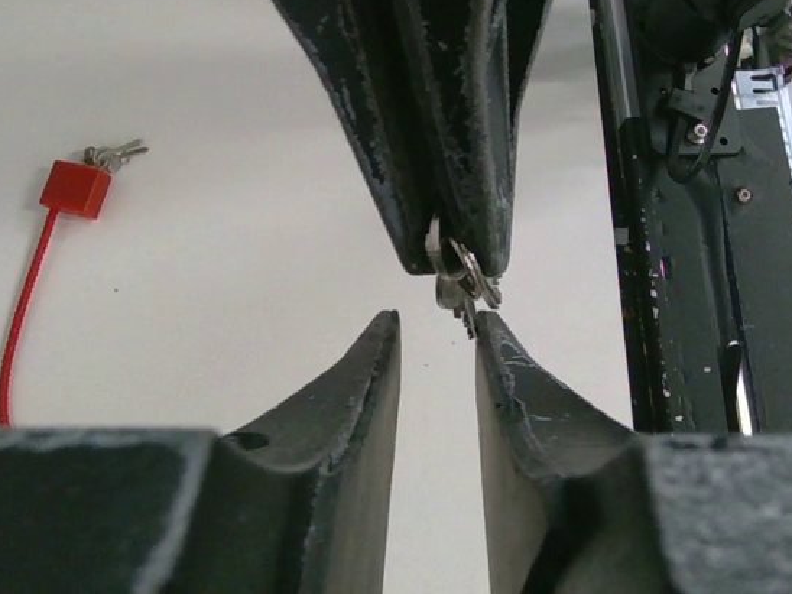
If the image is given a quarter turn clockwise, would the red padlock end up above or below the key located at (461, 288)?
above
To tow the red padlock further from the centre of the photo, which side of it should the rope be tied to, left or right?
left
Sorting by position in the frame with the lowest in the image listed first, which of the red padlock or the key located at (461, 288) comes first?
the key
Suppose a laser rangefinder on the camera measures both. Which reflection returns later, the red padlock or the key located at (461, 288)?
the red padlock
